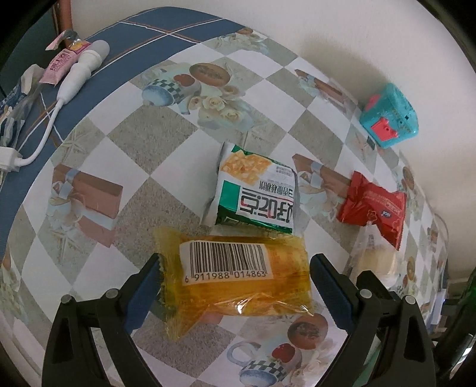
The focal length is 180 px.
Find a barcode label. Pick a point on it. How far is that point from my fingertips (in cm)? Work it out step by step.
Where the fingertips would meet: at (237, 252), depth ~ 13.1 cm
Barcode label: at (205, 261), depth ~ 9.5 cm
Forward = object depth - fingertip depth = 9.5 - 13.1 = -3.6 cm
Right of the fingertips ~ -1.7 cm
Down from the fingertips ~ -0.4 cm
Distance = sqrt(forward**2 + right**2 + down**2) = sqrt((-3.6)**2 + (-1.7)**2 + (-0.4)**2) = 4.0 cm
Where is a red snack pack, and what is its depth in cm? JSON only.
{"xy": [367, 203], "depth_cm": 14.7}
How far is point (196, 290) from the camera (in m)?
0.09
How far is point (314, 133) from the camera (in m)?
0.19
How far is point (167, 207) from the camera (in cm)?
13.3
